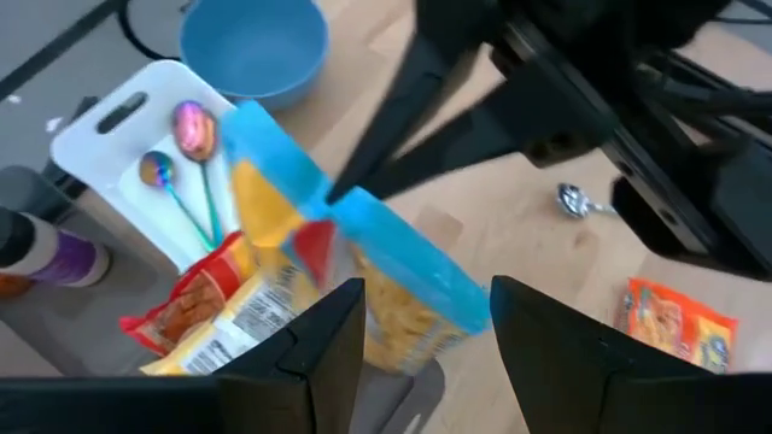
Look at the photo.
fingertip plane to the blue-and-yellow noodle packet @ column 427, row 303 (cm)	1.0
left/right shift for the blue-and-yellow noodle packet (cm; positive means right)	+0.2
